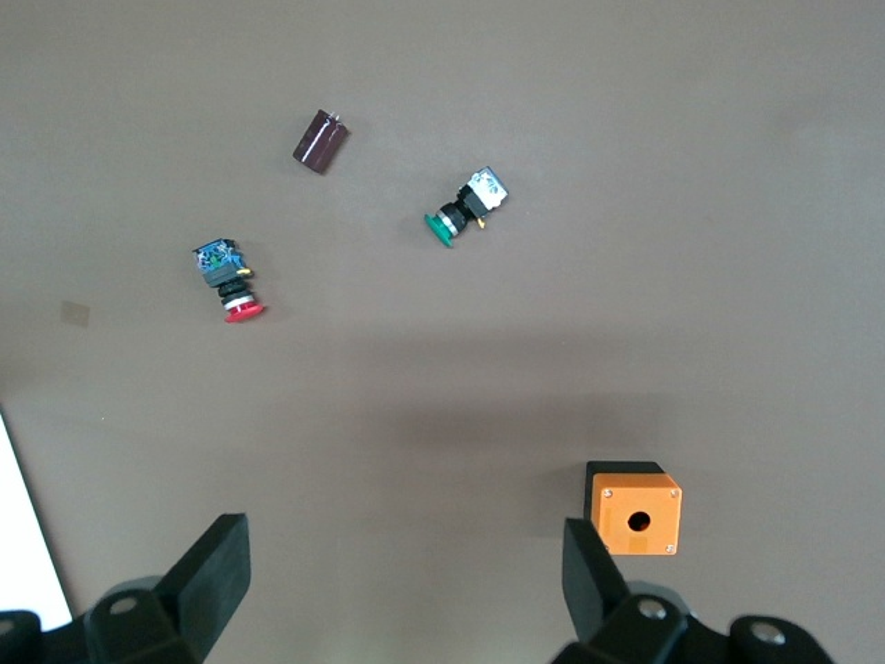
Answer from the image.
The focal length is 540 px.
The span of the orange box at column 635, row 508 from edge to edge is 0.09 m.
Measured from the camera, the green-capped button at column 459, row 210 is 0.51 m away.
